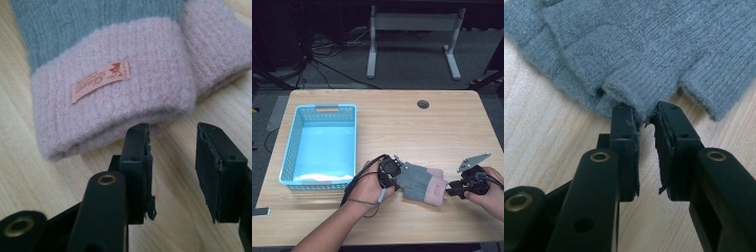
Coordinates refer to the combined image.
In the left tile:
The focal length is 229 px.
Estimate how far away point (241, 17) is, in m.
0.141
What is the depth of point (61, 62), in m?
0.126
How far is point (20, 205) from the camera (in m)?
0.131
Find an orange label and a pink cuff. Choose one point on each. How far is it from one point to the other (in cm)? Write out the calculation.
Orange label: pixel (102, 81), depth ~ 11.1 cm
Pink cuff: pixel (115, 110), depth ~ 10.6 cm
Difference across the image ~ 1.6 cm
Depth difference = 11.1 - 10.6 = 0.5 cm
Total distance = sqrt(difference across the image**2 + depth difference**2) = sqrt(1.6**2 + 0.5**2) = 1.7 cm
